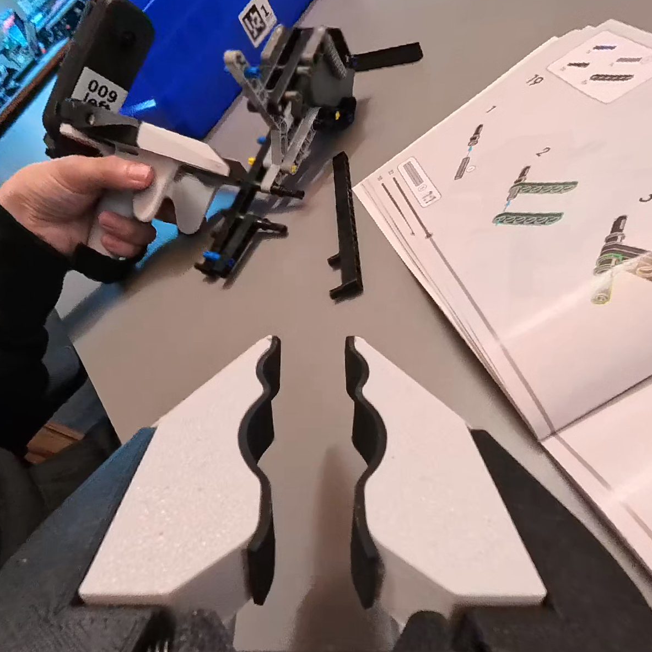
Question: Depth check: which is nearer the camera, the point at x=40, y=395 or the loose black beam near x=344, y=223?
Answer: The loose black beam near x=344, y=223.

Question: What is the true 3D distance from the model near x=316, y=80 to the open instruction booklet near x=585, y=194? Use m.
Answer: 0.177 m.

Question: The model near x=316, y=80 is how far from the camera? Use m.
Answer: 0.281 m.

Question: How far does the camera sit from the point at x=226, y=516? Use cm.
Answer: 7.0 cm.

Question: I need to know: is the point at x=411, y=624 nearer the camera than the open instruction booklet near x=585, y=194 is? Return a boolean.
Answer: True

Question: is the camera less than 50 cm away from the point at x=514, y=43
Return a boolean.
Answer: True

